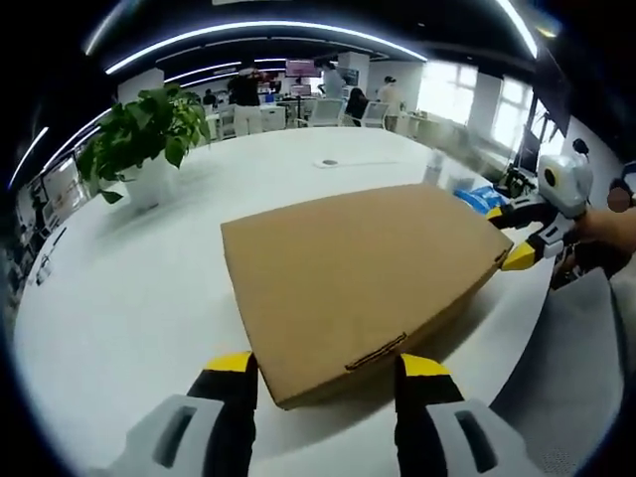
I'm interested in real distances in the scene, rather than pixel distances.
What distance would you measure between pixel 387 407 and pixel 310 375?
4.76 inches

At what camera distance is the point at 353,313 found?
0.11 meters

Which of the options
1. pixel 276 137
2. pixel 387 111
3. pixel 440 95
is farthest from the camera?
pixel 440 95

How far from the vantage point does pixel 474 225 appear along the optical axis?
19.9cm

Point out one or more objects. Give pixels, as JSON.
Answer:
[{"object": "white pot", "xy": [150, 187]}, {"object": "white round tabletop", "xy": [129, 298]}]

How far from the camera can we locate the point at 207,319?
0.656 feet

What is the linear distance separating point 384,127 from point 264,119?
1771 millimetres

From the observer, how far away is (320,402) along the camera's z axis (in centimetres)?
15.3

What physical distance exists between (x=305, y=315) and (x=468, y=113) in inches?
197.29

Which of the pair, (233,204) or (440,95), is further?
(440,95)

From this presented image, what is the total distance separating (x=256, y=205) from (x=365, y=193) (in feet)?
0.76

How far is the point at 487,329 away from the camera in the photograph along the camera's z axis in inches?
8.00

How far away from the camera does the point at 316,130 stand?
2.909ft

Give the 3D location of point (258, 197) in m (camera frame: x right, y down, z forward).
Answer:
(-0.137, -0.122, 0.387)

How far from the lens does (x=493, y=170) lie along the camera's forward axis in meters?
1.67

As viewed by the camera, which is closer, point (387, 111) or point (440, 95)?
point (387, 111)

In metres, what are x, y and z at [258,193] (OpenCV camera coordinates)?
(-0.141, -0.134, 0.399)

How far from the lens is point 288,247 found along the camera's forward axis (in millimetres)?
145
